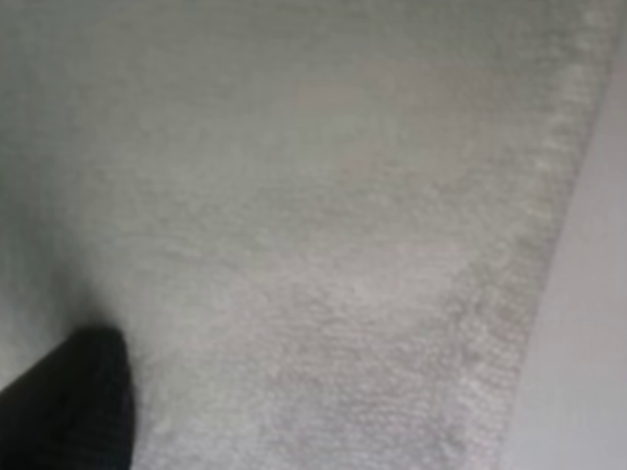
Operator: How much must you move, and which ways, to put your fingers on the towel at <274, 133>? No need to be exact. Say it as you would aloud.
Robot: Left: fifteen millimetres, then up: thirty-seven millimetres, then back: six millimetres
